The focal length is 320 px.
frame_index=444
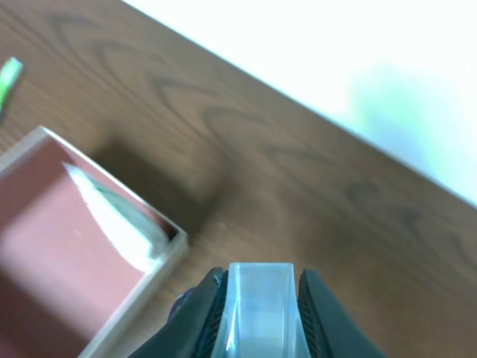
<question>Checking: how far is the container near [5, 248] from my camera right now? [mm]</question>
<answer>393 millimeters</answer>
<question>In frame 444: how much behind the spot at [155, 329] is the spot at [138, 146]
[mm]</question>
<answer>83 millimeters</answer>
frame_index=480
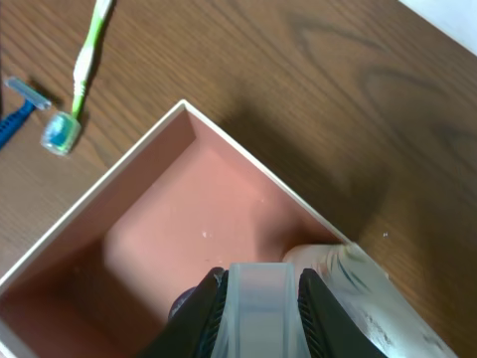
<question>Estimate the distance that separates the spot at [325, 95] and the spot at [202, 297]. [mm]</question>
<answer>303 millimeters</answer>
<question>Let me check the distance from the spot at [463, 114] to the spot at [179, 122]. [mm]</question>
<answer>305 millimeters</answer>
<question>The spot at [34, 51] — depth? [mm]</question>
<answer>333 millimeters</answer>
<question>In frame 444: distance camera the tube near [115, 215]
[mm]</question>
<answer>417 millimeters</answer>
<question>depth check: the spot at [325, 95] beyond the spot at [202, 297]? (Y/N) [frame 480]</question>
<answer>Y</answer>
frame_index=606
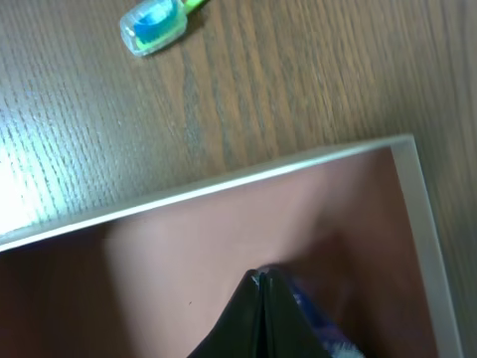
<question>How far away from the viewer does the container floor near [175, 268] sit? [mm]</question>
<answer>198 millimeters</answer>
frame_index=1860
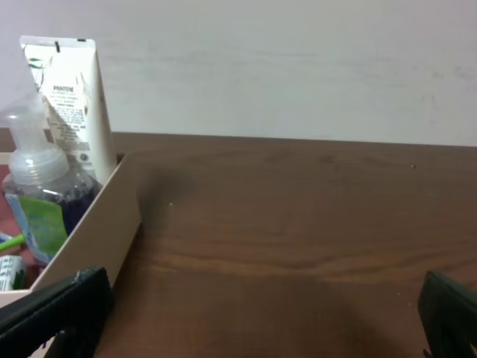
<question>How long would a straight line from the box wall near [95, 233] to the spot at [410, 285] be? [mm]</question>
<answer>298 millimeters</answer>
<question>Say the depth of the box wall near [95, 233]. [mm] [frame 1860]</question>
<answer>288 millimeters</answer>
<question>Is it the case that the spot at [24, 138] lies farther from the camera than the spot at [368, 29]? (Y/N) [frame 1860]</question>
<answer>N</answer>
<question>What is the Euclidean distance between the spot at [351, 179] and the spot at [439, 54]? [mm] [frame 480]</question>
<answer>182 millimeters</answer>
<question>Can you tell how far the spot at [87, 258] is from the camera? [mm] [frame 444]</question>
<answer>396 millimeters</answer>
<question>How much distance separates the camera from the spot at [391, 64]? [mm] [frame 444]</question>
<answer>366 millimeters</answer>
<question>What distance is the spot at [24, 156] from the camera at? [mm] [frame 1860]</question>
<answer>275 millimeters</answer>
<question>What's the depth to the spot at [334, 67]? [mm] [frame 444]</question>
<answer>416 millimeters</answer>
